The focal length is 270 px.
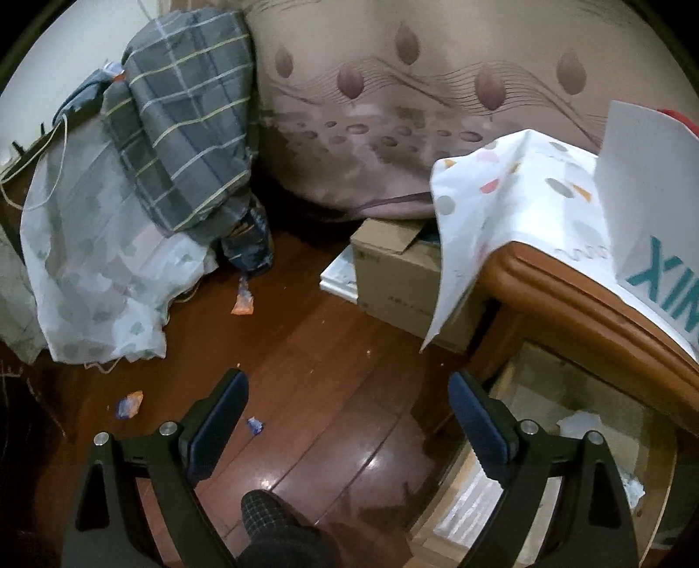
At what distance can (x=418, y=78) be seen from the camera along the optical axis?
1.127ft

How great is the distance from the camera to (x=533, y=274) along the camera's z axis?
0.12m

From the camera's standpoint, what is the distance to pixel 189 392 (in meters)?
0.58

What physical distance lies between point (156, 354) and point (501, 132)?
3.298 feet

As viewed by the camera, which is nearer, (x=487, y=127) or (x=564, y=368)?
(x=564, y=368)

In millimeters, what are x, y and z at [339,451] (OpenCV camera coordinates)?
(-18, 312, 484)

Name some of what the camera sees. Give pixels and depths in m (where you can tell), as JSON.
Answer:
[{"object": "dotted white cloth", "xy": [502, 196]}, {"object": "cardboard box", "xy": [402, 271], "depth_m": 0.507}, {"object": "nightstand", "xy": [568, 288], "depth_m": 0.111}, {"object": "white box", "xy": [651, 209]}, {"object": "open drawer", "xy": [539, 389], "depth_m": 0.268}]

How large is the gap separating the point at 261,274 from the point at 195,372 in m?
0.37

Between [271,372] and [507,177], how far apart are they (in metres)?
0.61

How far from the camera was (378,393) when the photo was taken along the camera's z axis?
1.837ft

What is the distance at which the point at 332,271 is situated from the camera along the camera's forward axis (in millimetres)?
748

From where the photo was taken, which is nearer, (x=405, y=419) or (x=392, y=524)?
(x=392, y=524)

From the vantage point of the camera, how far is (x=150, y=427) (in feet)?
1.68

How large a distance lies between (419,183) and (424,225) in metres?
0.09

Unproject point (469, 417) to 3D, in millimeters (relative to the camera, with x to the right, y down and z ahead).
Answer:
(45, 45, 86)

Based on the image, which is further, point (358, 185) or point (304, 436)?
point (358, 185)

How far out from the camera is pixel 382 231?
0.54 meters

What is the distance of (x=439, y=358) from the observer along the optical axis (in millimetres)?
599
